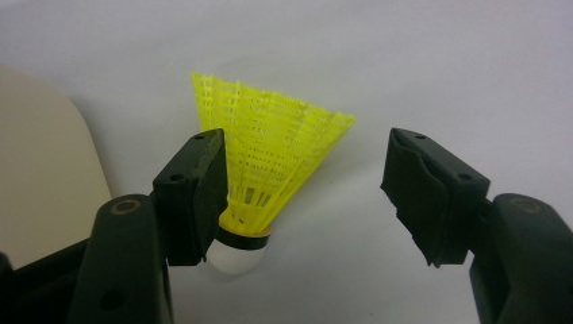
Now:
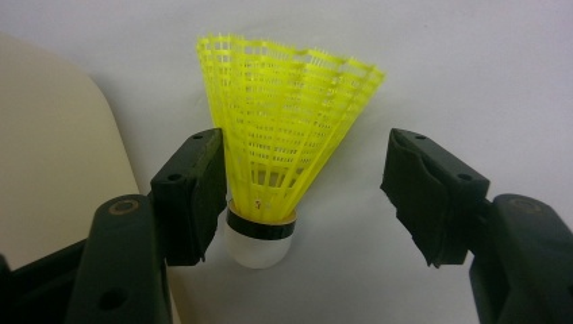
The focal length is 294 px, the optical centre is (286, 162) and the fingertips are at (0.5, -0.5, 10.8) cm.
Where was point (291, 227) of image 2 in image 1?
[265, 240]
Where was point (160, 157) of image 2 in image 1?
[136, 175]
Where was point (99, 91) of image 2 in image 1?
[77, 111]
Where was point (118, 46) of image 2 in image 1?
[97, 72]
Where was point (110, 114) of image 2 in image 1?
[87, 133]
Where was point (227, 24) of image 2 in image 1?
[205, 60]
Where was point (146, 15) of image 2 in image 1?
[125, 47]
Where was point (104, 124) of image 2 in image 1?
[83, 143]
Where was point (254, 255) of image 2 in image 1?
[233, 263]
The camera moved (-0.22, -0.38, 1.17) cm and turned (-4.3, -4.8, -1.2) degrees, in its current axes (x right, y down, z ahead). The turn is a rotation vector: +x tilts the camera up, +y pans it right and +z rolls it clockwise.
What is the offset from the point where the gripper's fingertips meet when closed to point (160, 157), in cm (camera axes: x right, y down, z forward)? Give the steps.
Same point in image 1: (136, 175)
Lens distortion: small
Without the rotation = (136, 175) rotated by (4.3, 4.8, 1.2) degrees = (166, 150)
Shift in y = 150 - 157 = -7 px, too small to triangulate
Depth by eye ≈ 13.3 cm
Right of the camera = (x - centre x) * depth / focal length = (160 - 286) * 13.3 / 294 = -5.7 cm
Down from the camera = (y - centre y) * depth / focal length = (157 - 162) * 13.3 / 294 = -0.2 cm
Offset = (right, down, depth) - fingertips = (-5.7, -0.2, 13.3) - (0.5, -0.5, 10.8) = (-6.2, 0.3, 2.5) cm
Between the fingers? no
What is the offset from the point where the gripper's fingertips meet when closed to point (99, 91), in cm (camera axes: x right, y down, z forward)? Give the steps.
Same point in image 1: (77, 111)
Lens distortion: small
Without the rotation = (77, 111) rotated by (4.3, 4.8, 1.2) degrees = (110, 87)
Shift in x = 110 - 99 = 11 px
Pixels from centre = 110 - 286 = -176 px
Depth = (focal length * move right - pixels from centre * move ahead) / shift = (294 * (-0.22) - (-176) * 1.17) / 11 = (-64.68 - (-205.92)) / 11 = 141.24 / 11 = 12.8 cm
Right of the camera = (x - centre x) * depth / focal length = (99 - 286) * 12.8 / 294 = -8.1 cm
Down from the camera = (y - centre y) * depth / focal length = (91 - 162) * 12.8 / 294 = -3.1 cm
Offset = (right, down, depth) - fingertips = (-8.1, -3.1, 12.8) - (0.5, -0.5, 10.8) = (-8.6, -2.6, 2.0) cm
Between the fingers? no
